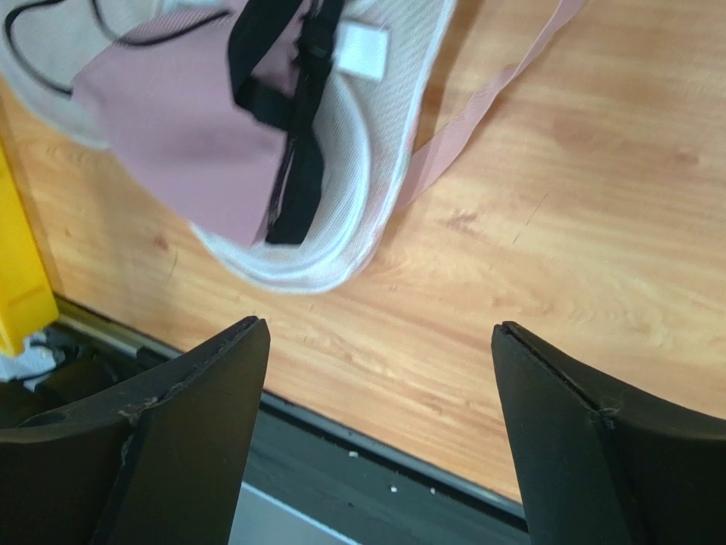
[request] What's the range from the camera to the surface at (200,184)? Roughly is fine.
[reply] 290 millimeters from the camera.
[request] At what distance from the camera does the bra at pixel (184,125) appear? Roughly is fine.
[reply] It's roughly 282 millimeters from the lens.
[request] Is the camera more than 100 millimeters away from the pink trim strap at pixel (481,108)? Yes or no?
[reply] yes
[request] So how far is the bra at pixel (184,125) from the pink trim strap at pixel (481,108)? Roughly is fine.
[reply] 166 millimeters
